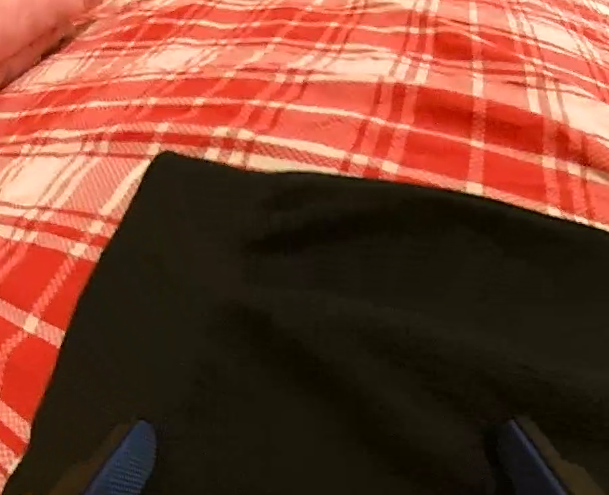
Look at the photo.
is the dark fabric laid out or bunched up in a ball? It's laid out mostly flat with a few soft wrinkles.
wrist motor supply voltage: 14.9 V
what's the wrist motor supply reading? The wrist motor supply is at 14.9 V.
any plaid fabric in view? Yes, there is.
Of point (74, 334) and point (315, 188), which lies nearer to the camera? point (74, 334)
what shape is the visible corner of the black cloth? It's a slightly rounded corner, close to a right angle.
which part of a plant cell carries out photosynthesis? Photosynthesis happens in the chloroplasts.
If I'm looking through this camera, how far away is the red plaid bed at (436, 66) (centimeters)? 26.1
